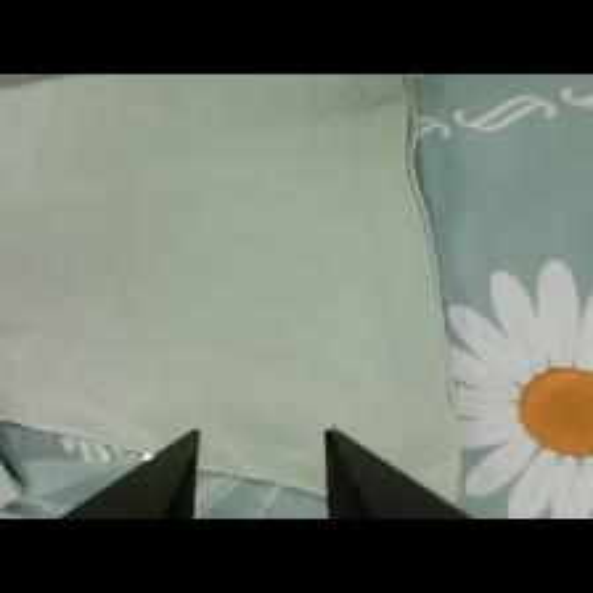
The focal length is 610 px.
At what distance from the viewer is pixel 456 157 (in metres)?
0.220

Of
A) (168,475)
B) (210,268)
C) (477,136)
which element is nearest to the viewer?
(168,475)

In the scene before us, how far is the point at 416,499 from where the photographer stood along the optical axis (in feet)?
0.460

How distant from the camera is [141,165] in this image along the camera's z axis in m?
0.302

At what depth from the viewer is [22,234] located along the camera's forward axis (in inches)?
14.75

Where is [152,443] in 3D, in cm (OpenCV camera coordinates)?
(-6.7, 7.2, 38.6)

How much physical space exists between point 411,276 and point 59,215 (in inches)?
8.20

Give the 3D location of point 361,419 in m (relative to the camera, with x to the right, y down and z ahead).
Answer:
(0.050, 0.043, 0.289)

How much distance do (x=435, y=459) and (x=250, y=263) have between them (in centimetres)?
12.4

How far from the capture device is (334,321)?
0.276 meters

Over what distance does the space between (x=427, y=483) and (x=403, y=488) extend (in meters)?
0.145

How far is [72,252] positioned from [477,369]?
23.3 centimetres

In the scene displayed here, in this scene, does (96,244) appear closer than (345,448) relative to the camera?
No

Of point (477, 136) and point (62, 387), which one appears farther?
point (62, 387)

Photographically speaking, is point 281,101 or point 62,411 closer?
point 281,101

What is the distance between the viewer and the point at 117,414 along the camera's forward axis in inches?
15.45

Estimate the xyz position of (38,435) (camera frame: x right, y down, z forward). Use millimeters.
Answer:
(-167, 81, 464)

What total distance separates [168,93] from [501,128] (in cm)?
14.7

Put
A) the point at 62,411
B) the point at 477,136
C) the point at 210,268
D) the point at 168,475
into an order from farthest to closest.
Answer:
the point at 62,411
the point at 210,268
the point at 477,136
the point at 168,475

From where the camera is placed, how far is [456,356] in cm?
25.0

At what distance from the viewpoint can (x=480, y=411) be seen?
0.254m

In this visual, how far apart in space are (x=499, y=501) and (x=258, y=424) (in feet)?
0.408

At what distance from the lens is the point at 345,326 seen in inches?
10.79
